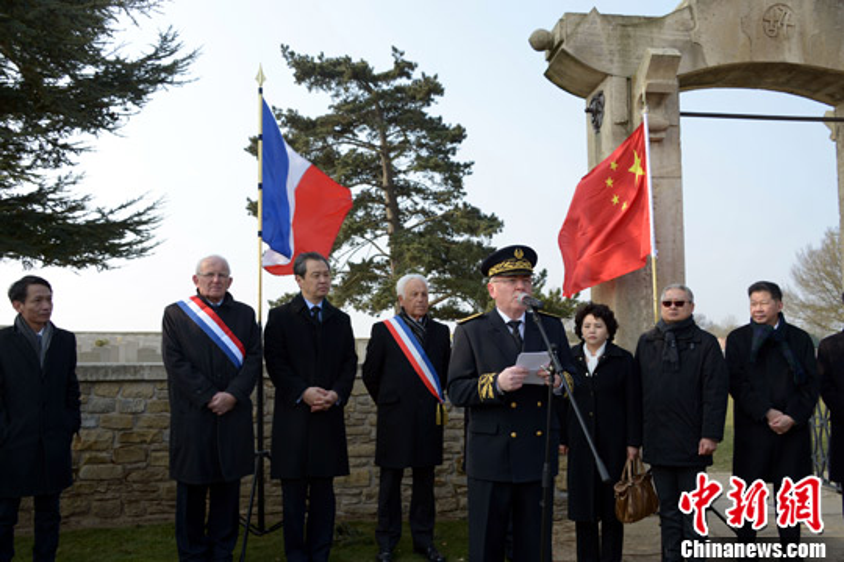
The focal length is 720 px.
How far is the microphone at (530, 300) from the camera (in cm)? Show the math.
Edges: (518, 294), (540, 308)
Actual size across the view ≈ 12.0 cm
Apparent size = √((540 − 518)² + (308 − 294)²) = 26 px
Depth = focal length × actual size / apparent size = 720 × 12.0 / 26 = 332.3 cm
